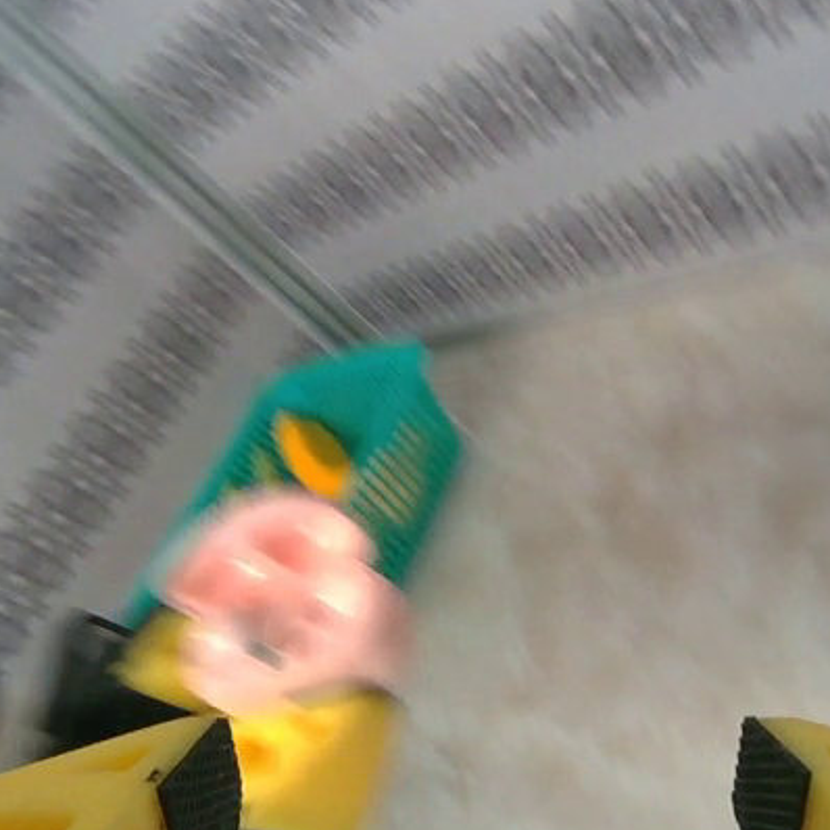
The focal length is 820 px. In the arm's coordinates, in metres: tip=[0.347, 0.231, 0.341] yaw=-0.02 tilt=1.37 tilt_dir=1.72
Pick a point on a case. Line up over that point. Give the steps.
Case: at (286, 607)
Going straight down, the gripper lands: below the image
Gap right in the image ≈ -0.067 m
Gap up in the image ≈ 0.065 m
Image right, in the arm's axes = (cos(yaw), sin(yaw)) = (cos(-0.02), sin(-0.02)) = (1.000, -0.020)
Image up, in the arm's axes = (-sin(yaw), cos(yaw)) = (0.020, 1.000)
Move = gap right × image right + gap up × image up = -0.067 × (1.000, -0.020) + 0.065 × (0.020, 1.000) = (-0.066, 0.066) m
New position = tip + move = (0.347, 0.231) + (-0.066, 0.066) = (0.281, 0.297) m
Length of the move = √((-0.066)² + 0.066²) = 0.093 m
Lined up before the move (within 0.02 m)? 0.093 ≥ 0.02, so no
